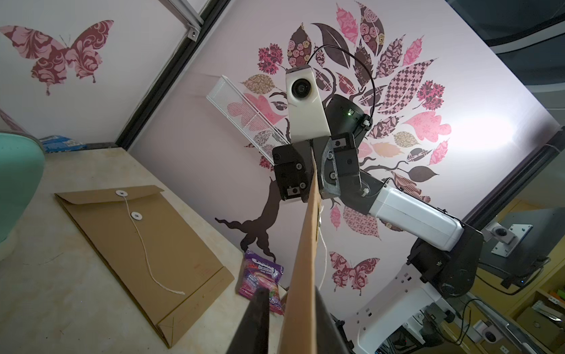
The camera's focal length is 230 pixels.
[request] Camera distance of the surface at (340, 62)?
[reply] 680 millimeters.
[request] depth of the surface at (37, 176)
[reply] 257 millimeters.
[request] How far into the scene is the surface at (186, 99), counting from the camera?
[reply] 720 millimeters.
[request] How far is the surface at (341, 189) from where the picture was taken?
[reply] 258 millimeters.
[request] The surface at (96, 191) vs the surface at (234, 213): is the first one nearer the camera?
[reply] Yes.
